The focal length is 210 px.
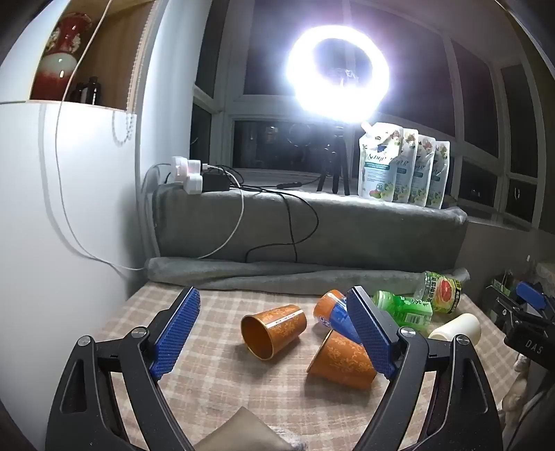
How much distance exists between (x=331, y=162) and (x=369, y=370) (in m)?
0.430

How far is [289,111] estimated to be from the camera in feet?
3.362

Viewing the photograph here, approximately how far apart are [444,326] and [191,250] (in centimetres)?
52.6

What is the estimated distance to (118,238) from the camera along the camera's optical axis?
0.380m

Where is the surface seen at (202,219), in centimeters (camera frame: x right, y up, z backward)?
(-15.4, 2.3, -44.1)

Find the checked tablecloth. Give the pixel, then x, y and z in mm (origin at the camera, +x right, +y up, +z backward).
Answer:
(215, 389), at (-74, -201, -208)

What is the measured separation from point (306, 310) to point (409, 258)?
11.39 inches

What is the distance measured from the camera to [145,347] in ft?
0.208

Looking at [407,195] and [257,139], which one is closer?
[407,195]

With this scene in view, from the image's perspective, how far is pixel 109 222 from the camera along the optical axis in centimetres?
34.6

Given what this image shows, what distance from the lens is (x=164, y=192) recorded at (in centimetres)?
43.1

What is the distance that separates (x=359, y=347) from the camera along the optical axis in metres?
0.225

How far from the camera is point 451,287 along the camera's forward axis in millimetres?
312

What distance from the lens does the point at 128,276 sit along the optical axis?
0.413 m

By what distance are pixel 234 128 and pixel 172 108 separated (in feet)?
2.071

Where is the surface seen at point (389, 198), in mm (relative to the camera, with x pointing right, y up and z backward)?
(315, 85, -515)

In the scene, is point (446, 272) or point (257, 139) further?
point (257, 139)

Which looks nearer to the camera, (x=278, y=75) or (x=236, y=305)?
(x=236, y=305)
